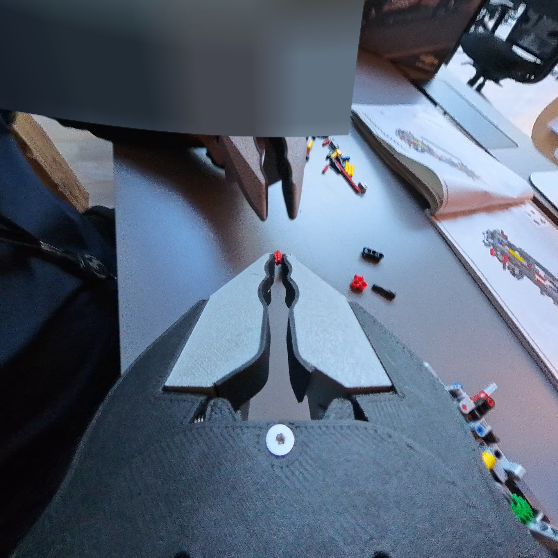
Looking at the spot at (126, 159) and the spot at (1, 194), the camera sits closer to the spot at (1, 194).
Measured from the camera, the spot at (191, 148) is 30 cm away.
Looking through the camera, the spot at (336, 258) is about 25 cm away.
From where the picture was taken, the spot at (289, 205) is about 18 cm away.
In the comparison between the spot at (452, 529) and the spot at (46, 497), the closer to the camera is the spot at (452, 529).
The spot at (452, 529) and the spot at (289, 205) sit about 17 cm from each other.
